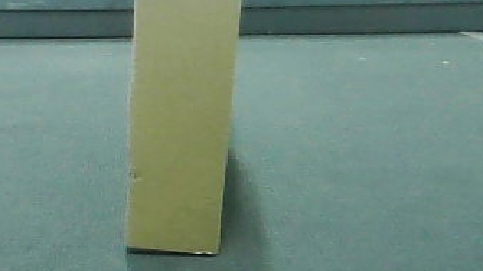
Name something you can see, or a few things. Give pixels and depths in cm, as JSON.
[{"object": "tan cardboard box", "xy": [186, 6], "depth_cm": 35.4}]
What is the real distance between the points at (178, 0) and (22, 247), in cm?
17.7
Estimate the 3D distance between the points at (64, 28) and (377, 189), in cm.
69.5
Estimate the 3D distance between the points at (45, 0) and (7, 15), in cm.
6.2
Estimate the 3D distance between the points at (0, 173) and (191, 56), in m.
0.26
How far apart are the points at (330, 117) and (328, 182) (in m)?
0.19
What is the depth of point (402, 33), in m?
1.06
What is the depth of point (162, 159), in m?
0.39
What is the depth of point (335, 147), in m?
0.61
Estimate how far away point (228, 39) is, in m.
0.36
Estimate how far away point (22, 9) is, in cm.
106.0
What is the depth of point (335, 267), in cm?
40.2
